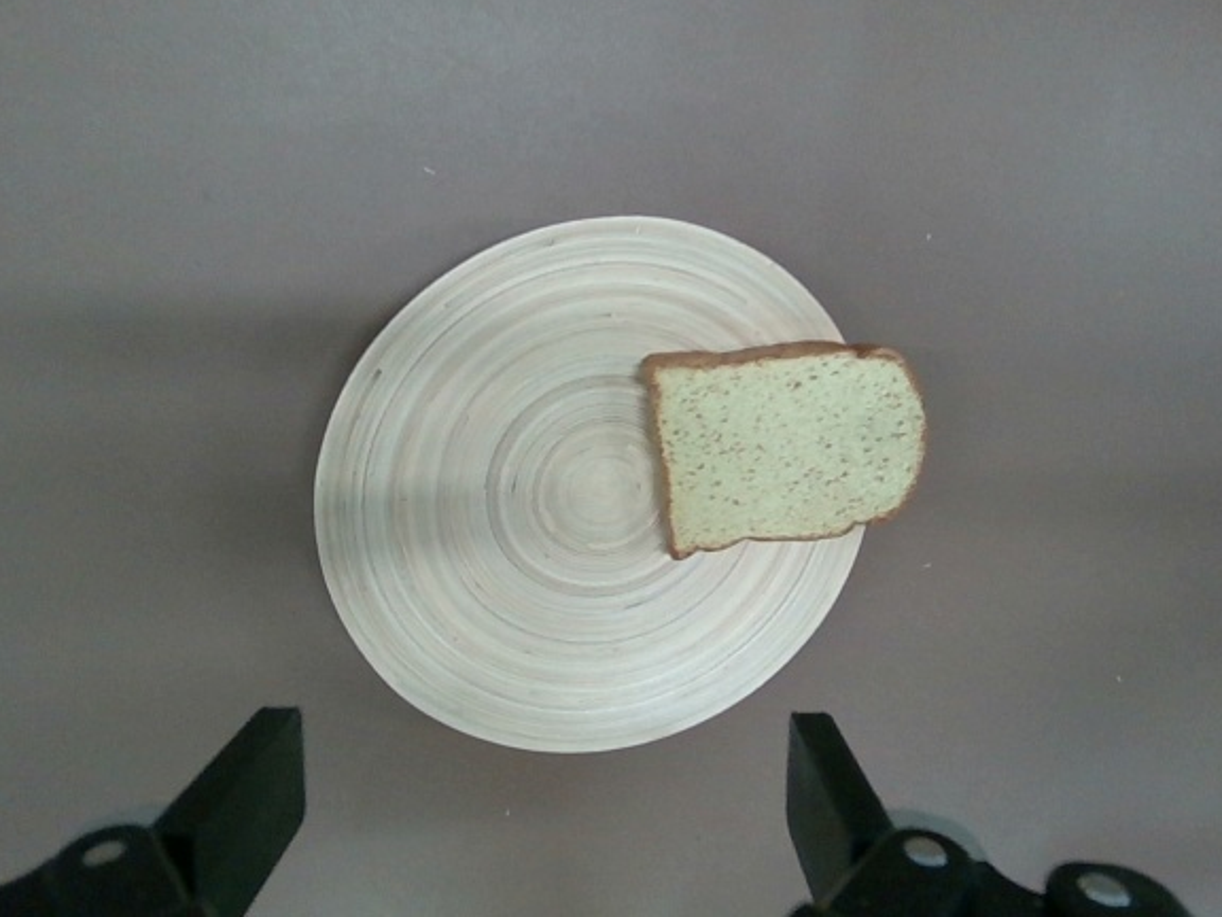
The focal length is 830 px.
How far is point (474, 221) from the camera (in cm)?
41.3
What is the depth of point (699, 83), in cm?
41.7
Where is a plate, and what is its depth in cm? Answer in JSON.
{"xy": [501, 576], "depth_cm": 45.7}
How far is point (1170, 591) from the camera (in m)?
0.591
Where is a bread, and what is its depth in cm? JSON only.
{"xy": [786, 440], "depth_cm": 43.8}
